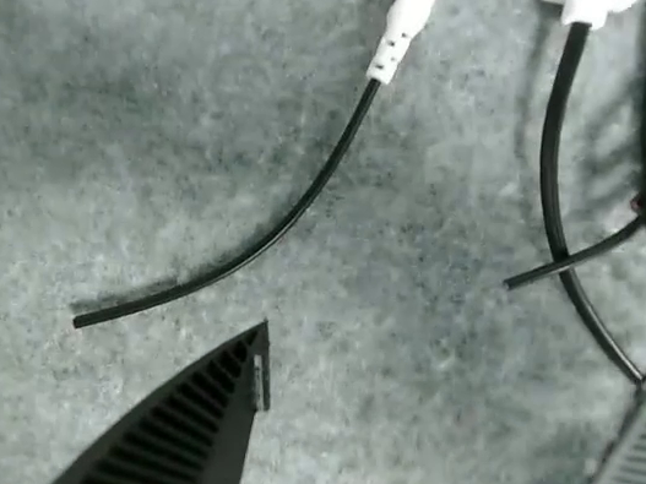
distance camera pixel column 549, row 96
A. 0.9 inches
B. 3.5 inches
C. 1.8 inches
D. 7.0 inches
D
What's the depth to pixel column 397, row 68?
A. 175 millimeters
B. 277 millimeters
A
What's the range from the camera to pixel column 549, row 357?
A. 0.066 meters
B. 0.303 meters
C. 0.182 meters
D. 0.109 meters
C
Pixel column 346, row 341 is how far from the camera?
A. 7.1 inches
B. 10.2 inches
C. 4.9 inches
A
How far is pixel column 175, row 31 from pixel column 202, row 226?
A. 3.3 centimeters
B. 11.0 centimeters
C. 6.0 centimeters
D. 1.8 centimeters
C
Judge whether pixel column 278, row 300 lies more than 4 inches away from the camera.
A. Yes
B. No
A
